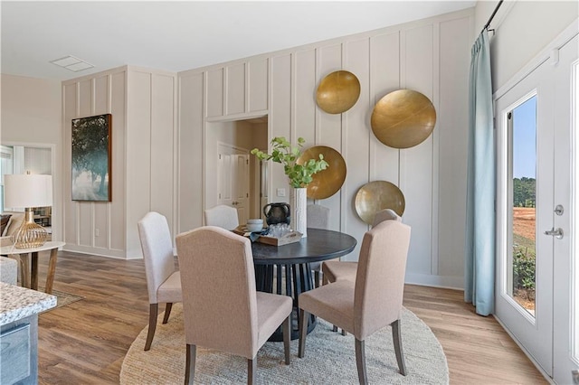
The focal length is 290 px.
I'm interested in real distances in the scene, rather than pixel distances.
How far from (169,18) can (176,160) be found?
2.23m

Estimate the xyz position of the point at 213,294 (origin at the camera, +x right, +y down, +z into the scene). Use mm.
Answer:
(-375, 505, 1451)

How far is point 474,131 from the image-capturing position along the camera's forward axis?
2795 mm

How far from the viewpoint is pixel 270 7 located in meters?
3.14

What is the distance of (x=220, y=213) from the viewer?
118 inches

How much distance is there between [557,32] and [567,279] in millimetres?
1392

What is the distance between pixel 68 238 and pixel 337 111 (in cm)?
517

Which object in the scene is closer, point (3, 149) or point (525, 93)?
point (525, 93)

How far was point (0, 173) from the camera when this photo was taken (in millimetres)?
6598

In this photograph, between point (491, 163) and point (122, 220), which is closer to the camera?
point (491, 163)

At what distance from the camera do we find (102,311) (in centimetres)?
272

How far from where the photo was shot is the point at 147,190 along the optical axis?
4.79m

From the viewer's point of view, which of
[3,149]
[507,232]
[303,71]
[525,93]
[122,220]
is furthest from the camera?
[3,149]

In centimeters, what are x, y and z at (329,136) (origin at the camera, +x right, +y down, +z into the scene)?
(53, -73, 383)

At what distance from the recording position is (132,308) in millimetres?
2781

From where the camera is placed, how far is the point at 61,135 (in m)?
5.31

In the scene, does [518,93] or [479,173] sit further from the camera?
[479,173]

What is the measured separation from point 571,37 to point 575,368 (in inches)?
68.0

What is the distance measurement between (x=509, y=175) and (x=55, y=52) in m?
5.84

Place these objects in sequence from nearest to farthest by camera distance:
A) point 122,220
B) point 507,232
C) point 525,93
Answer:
point 525,93 → point 507,232 → point 122,220

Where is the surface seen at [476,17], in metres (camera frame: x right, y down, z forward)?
(1.99, -1.86, 3.11)

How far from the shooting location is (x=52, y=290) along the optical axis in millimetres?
3127

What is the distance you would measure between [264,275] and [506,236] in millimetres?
2062
